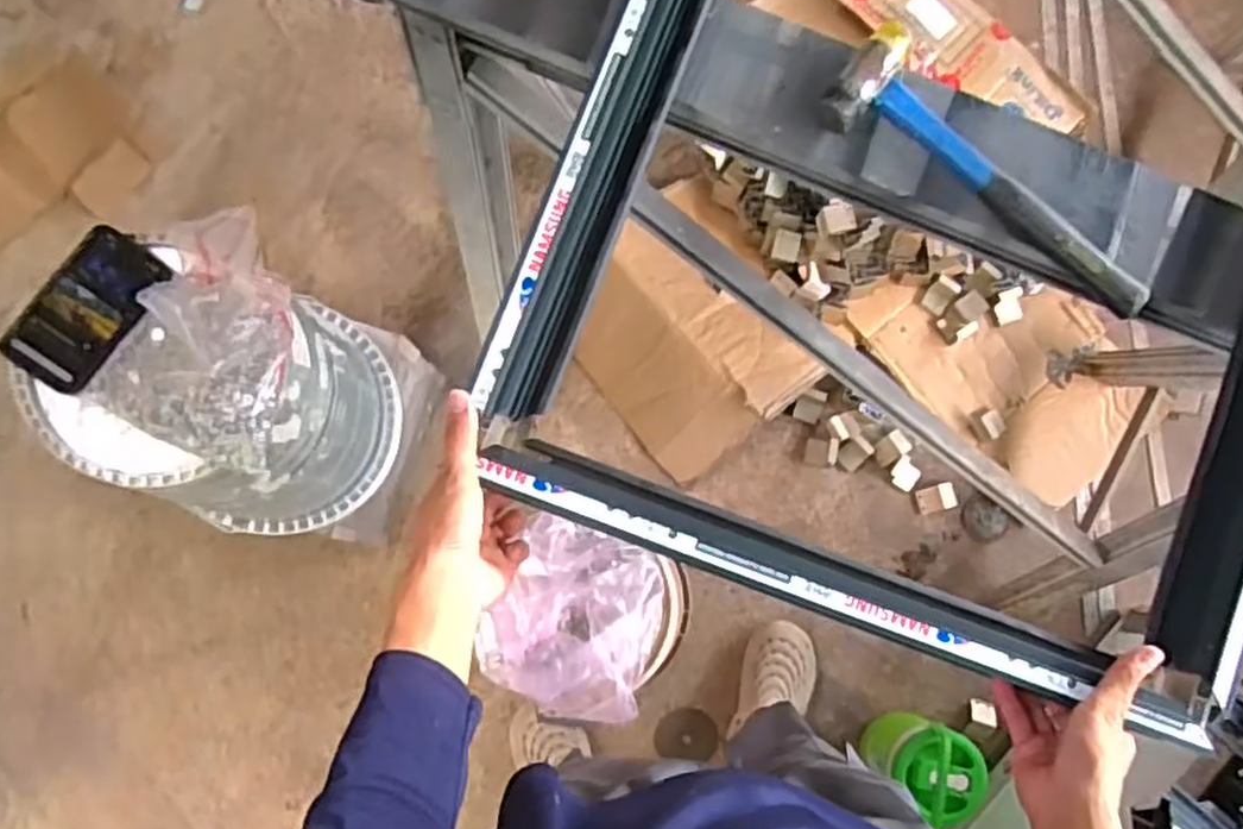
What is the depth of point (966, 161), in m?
0.67
